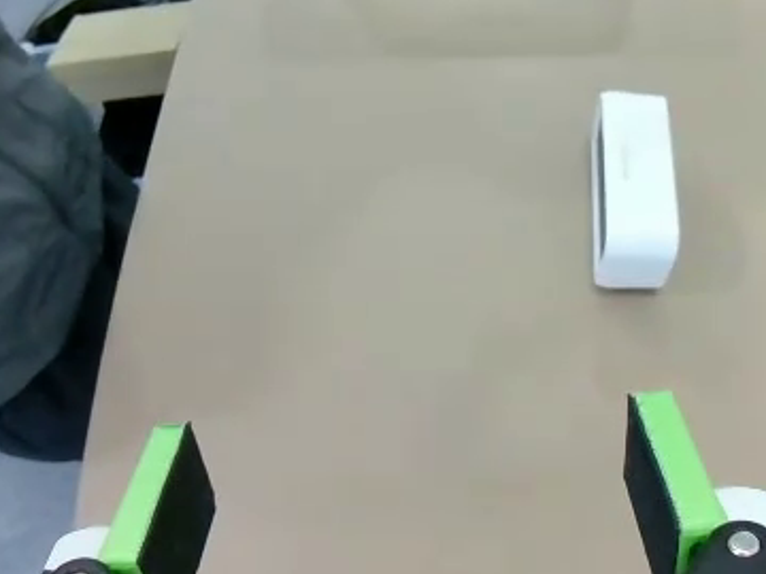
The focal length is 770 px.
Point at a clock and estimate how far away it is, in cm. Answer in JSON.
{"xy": [635, 190], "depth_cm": 49.6}
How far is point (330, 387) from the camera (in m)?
0.517
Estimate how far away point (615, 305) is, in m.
0.531
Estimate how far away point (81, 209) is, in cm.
70.4
